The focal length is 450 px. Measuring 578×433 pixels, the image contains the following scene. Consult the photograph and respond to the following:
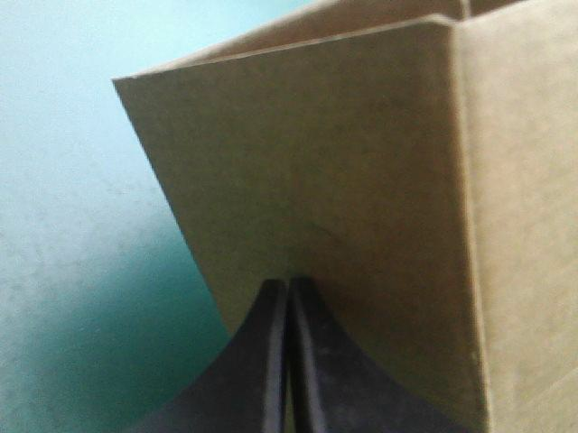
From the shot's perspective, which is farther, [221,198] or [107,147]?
[107,147]

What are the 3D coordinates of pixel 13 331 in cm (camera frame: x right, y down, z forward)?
(-16.9, 8.6, 28.1)

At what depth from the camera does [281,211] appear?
0.379 ft

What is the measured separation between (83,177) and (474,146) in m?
0.33

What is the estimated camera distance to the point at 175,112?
13.1cm

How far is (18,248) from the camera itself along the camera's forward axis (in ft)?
0.99

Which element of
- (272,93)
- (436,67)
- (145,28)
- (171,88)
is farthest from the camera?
(145,28)

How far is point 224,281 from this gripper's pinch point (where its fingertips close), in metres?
0.05

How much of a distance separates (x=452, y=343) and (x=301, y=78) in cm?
6.3

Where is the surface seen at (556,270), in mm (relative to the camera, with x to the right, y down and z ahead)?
(59, 17, 99)

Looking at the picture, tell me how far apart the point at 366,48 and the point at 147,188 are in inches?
12.96

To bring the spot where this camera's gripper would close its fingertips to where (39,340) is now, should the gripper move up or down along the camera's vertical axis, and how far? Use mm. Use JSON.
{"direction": "down", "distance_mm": 62}

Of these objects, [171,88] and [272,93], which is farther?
[171,88]

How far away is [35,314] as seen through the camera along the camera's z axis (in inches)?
11.48

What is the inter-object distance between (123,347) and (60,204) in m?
0.11

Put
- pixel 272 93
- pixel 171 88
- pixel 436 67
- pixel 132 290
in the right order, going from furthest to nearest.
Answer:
1. pixel 132 290
2. pixel 171 88
3. pixel 272 93
4. pixel 436 67

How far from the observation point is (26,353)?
280 millimetres

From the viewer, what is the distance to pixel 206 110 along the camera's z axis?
0.387 ft

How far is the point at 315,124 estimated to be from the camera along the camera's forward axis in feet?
0.30

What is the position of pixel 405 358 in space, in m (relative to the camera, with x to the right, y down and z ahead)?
(0.029, 0.040, 0.108)

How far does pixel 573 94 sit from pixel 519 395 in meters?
0.07

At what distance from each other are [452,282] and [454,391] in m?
0.03

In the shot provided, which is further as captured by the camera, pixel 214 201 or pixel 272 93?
pixel 214 201

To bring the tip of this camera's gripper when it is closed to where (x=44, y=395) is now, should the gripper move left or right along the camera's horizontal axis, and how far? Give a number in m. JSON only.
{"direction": "left", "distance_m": 0.149}

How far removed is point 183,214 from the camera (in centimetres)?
16.4

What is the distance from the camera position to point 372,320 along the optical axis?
11.0 cm

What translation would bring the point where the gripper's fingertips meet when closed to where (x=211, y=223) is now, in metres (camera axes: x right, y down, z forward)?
(-0.026, -0.022, 0.030)
